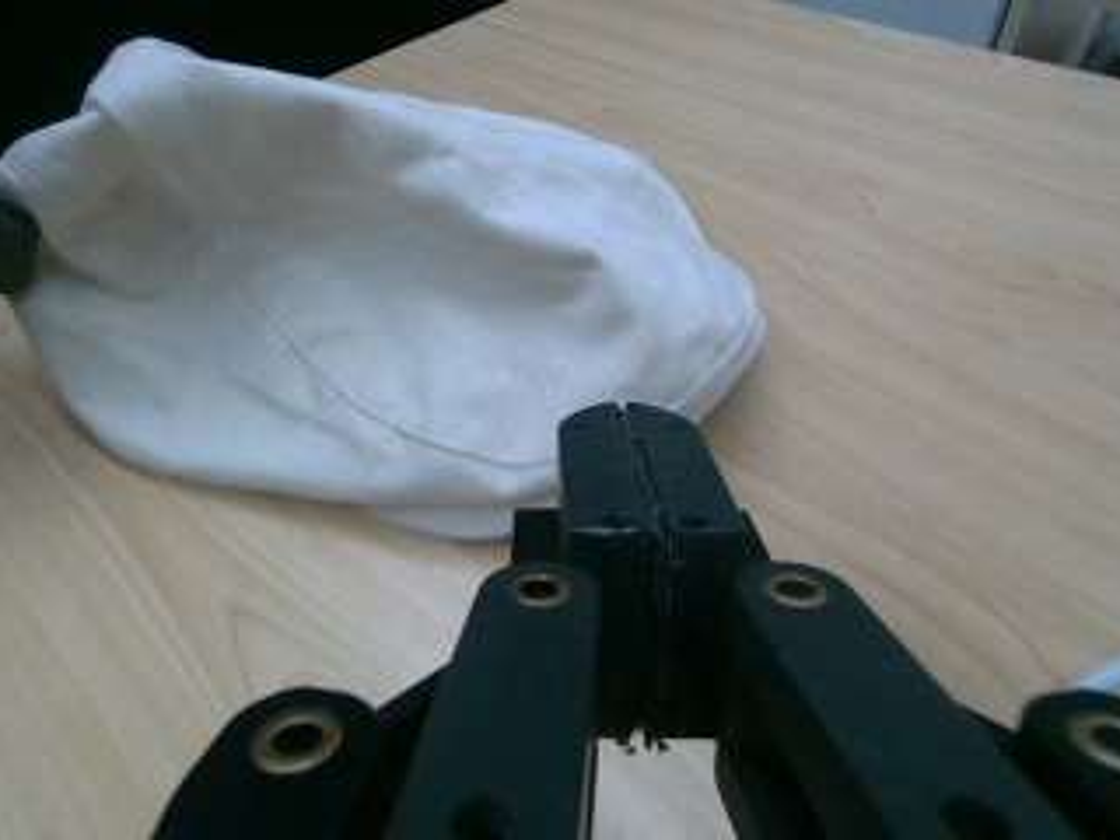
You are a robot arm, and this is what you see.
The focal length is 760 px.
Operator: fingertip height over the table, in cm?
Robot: 9.3cm.
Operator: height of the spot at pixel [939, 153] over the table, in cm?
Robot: 0.0cm.
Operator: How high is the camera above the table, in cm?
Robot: 18.0cm.
